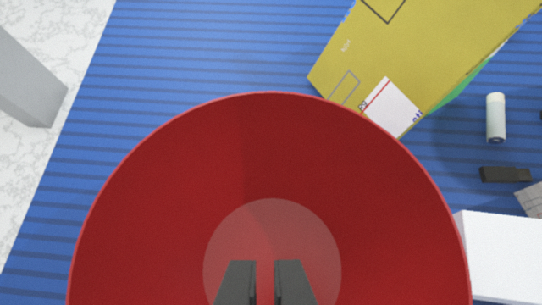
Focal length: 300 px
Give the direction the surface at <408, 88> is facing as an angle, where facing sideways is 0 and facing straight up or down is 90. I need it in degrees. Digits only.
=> 32
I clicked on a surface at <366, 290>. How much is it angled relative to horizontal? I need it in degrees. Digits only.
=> 50
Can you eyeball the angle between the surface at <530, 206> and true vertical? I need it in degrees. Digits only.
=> 0
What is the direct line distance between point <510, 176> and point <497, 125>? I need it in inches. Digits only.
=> 2
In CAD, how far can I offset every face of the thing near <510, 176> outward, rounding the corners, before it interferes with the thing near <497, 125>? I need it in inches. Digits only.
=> 1
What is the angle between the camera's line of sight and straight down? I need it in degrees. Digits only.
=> 24
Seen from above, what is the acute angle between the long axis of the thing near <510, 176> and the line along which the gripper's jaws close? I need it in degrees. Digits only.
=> 3
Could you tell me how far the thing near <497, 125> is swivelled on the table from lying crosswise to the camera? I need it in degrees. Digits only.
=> 74
